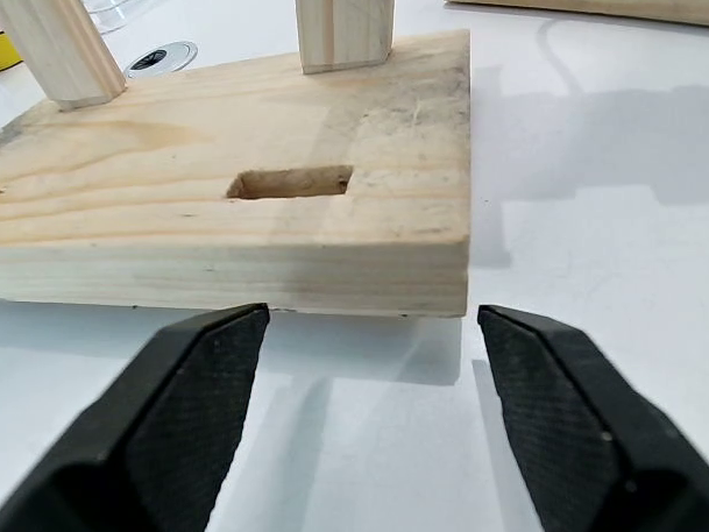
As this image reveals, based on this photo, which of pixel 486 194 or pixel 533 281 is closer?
pixel 533 281

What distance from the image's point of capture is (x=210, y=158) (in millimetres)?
126

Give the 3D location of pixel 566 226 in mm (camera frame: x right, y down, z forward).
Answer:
(81, -15, 132)

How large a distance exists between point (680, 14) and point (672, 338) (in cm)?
19.0

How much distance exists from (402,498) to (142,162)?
14.2 centimetres

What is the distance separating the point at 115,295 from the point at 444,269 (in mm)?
107

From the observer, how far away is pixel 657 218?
0.126 meters

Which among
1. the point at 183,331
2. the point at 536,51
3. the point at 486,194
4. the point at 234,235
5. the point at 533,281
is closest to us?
the point at 183,331

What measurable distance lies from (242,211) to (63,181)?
0.288ft

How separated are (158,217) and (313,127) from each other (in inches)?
2.30

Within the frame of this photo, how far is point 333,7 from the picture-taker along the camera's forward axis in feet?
0.493

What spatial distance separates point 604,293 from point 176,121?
17.5 cm

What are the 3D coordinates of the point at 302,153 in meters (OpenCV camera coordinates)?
(-0.017, -0.036, 0.118)

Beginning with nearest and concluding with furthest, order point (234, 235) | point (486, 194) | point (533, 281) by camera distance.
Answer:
point (234, 235) → point (533, 281) → point (486, 194)

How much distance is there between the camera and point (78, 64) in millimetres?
180

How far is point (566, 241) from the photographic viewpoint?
12.8cm

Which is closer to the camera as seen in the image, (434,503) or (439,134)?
(434,503)

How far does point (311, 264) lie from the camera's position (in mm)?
93

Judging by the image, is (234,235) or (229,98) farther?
(229,98)

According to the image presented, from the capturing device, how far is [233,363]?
8.2 centimetres

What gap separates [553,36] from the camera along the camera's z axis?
209mm

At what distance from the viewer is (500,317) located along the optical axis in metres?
0.085

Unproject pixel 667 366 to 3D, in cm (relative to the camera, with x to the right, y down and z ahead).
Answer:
(9.1, 2.9, 9.7)
